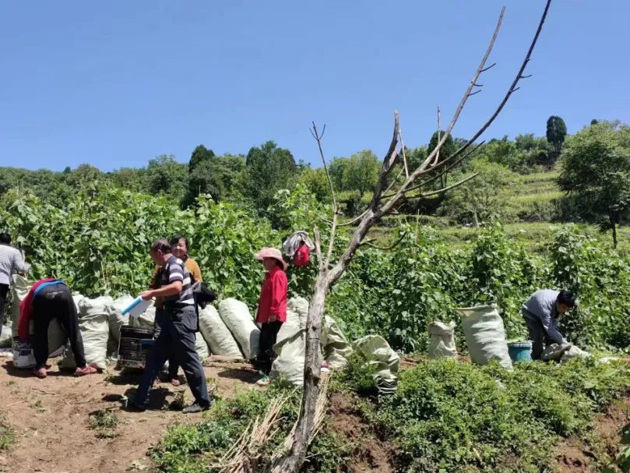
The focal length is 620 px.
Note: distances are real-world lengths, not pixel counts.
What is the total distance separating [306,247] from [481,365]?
2290 millimetres

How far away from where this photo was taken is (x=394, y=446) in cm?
498

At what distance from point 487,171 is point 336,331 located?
44.4 metres

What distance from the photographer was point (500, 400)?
5.43 m

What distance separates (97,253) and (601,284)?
767cm

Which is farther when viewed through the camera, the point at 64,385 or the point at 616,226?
the point at 616,226

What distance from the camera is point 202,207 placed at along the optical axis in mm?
8394

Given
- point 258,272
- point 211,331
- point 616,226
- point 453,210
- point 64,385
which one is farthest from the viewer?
point 453,210

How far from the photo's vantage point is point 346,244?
354 inches

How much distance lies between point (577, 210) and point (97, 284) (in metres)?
37.5

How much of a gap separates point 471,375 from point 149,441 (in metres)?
2.90

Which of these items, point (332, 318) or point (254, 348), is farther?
point (332, 318)

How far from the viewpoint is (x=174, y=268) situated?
514 centimetres

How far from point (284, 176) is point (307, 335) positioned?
54.1 metres

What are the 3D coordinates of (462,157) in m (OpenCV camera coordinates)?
(0.78, -0.42, 3.34)

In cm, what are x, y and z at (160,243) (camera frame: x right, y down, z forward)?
(-138, 6, 550)

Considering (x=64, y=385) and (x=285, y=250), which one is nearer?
(x=64, y=385)

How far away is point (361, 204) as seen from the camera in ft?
157

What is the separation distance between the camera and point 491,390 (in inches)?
222

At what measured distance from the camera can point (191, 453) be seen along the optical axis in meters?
4.49

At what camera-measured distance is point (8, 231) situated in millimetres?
8028

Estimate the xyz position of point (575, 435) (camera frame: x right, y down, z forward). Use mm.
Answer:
(2255, 1724, 5467)

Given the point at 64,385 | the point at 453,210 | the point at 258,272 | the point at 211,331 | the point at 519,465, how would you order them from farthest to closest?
the point at 453,210 → the point at 258,272 → the point at 211,331 → the point at 64,385 → the point at 519,465
